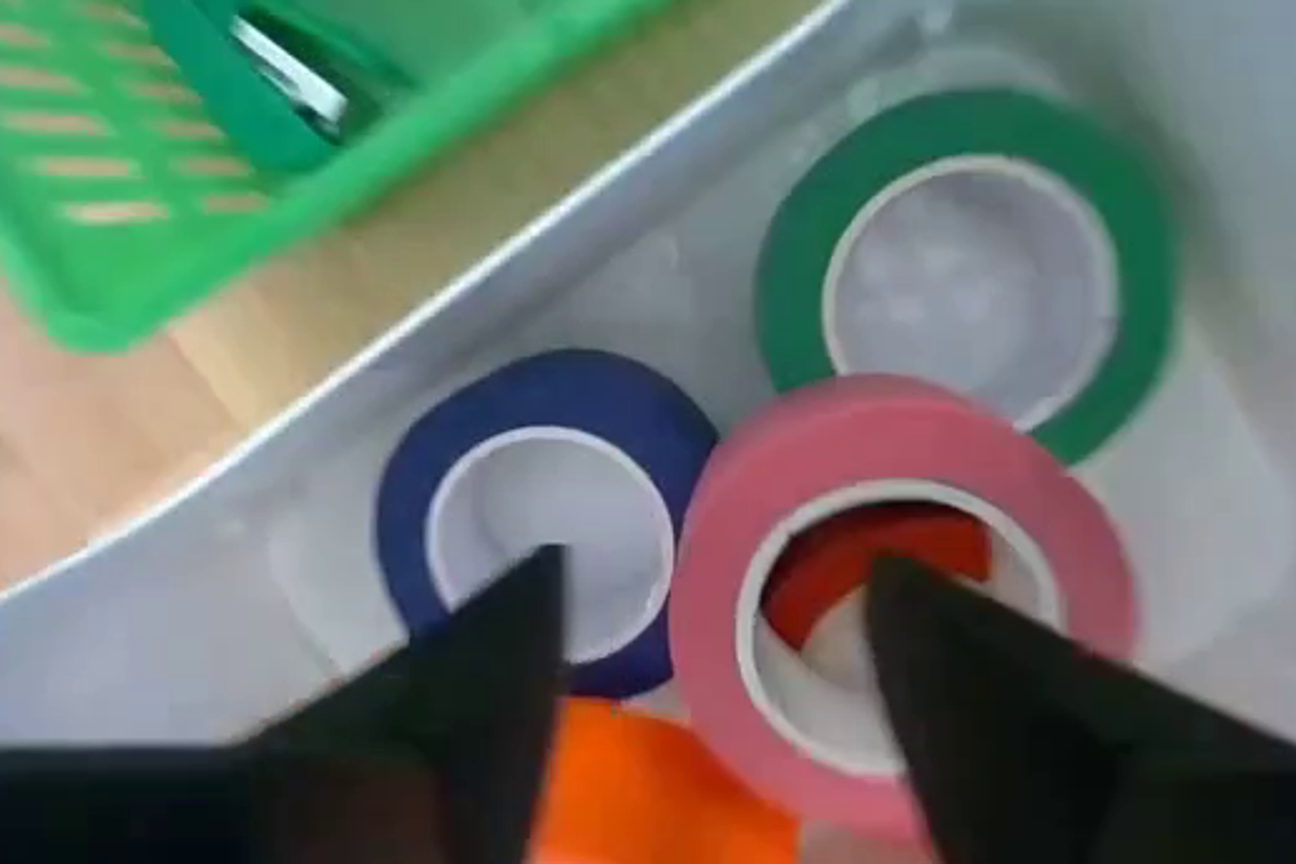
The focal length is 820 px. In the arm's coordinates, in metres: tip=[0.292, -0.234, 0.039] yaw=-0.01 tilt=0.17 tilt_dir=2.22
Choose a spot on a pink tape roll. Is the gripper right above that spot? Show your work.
Pink tape roll: pixel (717, 588)
Going straight down, the gripper lands at: (725, 580)
Offset right in the picture ≈ -0.001 m
Offset up in the picture ≈ 0.000 m
Picture right, in the arm's axes = (cos(yaw), sin(yaw)) = (cos(-0.01), sin(-0.01)) = (1.000, -0.010)
Picture up, in the arm's axes = (-sin(yaw), cos(yaw)) = (0.010, 1.000)
Move = offset right × picture right + offset up × picture up = -0.001 × (1.000, -0.010) + 0.000 × (0.010, 1.000) = (-0.001, 0.000) m
New position = tip + move = (0.292, -0.234) + (-0.001, 0.000) = (0.291, -0.234) m
Length of the move = √((-0.001)² + 0.000²) = 0.001 m
Lined up (within 0.02 m)? 0.001 < 0.02, so yes
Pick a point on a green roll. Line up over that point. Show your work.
Green roll: pixel (968, 259)
Going straight down, the gripper lands at: (725, 580)
Offset right in the picture ≈ 0.036 m
Offset up in the picture ≈ 0.042 m
Picture right, in the arm's axes = (cos(yaw), sin(yaw)) = (cos(-0.01), sin(-0.01)) = (1.000, -0.010)
Picture up, in the arm's axes = (-sin(yaw), cos(yaw)) = (0.010, 1.000)
Move = offset right × picture right + offset up × picture up = 0.036 × (1.000, -0.010) + 0.042 × (0.010, 1.000) = (0.036, 0.042) m
New position = tip + move = (0.292, -0.234) + (0.036, 0.042) = (0.328, -0.192) m
Length of the move = √(0.036² + 0.042²) = 0.055 m
Already lined up (within 0.02 m)? 0.055 ≥ 0.02, so no
